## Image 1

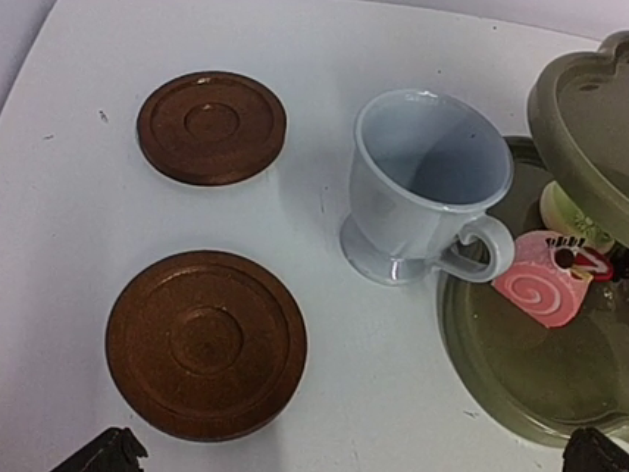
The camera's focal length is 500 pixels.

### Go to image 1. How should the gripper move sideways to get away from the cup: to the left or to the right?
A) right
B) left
B) left

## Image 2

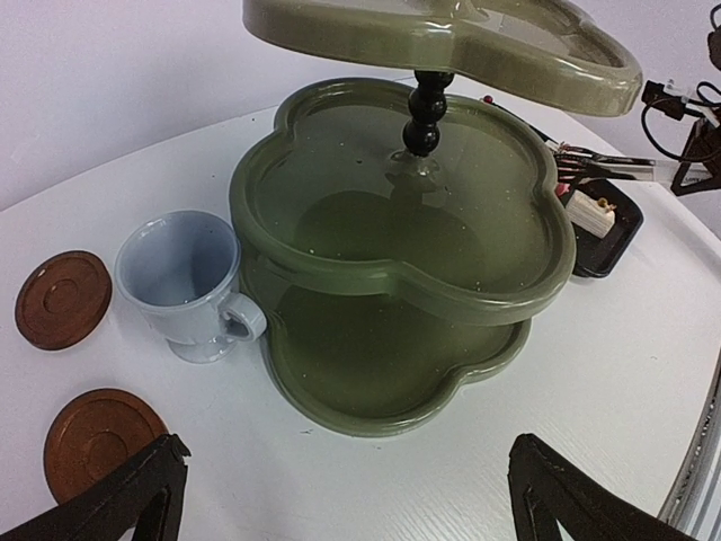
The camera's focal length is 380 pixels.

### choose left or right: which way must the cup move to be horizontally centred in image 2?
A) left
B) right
B) right

